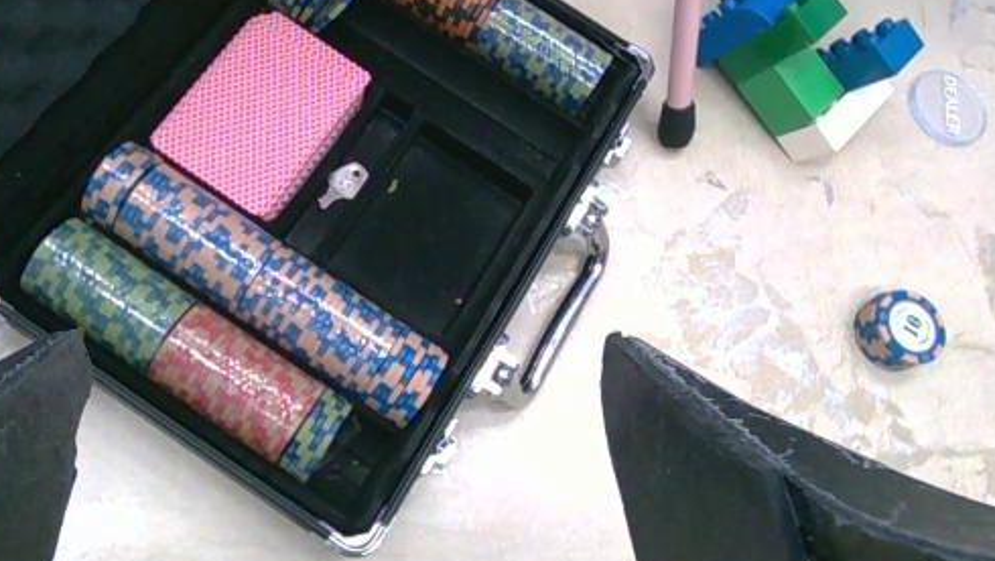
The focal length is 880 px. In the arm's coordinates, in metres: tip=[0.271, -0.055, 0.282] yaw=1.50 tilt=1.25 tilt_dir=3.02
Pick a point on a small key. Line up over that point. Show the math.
Small key: at (350, 175)
Spot straight below the gripper: (278, 490)
Offset right in the image ≈ 0.028 m
Offset up in the image ≈ 0.155 m
Image right, in the arm's axes = (cos(yaw), sin(yaw)) = (cos(1.50), sin(1.50)) = (0.071, 0.997)
Image up, in the arm's axes = (-sin(yaw), cos(yaw)) = (-0.997, 0.071)
Move = offset right × image right + offset up × image up = 0.028 × (0.071, 0.997) + 0.155 × (-0.997, 0.071) = (-0.153, 0.039) m
Target = tip + move = (0.271, -0.055) + (-0.153, 0.039) = (0.118, -0.016) m
Length of the move = √((-0.153)² + 0.039²) = 0.158 m
Already lined up (within 0.02 m)? 0.158 ≥ 0.02, so no
